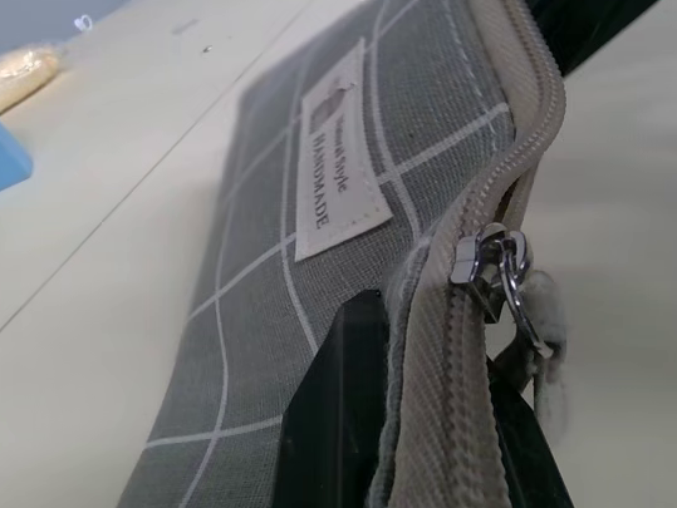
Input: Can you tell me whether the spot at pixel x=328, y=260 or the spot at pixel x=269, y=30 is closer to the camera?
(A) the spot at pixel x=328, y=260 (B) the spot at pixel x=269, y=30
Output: (A) the spot at pixel x=328, y=260
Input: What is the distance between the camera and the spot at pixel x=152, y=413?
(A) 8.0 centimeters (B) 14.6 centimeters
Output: (B) 14.6 centimeters
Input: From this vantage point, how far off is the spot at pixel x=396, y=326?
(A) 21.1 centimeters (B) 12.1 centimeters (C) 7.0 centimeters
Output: (C) 7.0 centimeters
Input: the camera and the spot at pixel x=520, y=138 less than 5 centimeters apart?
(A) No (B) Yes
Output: (A) No
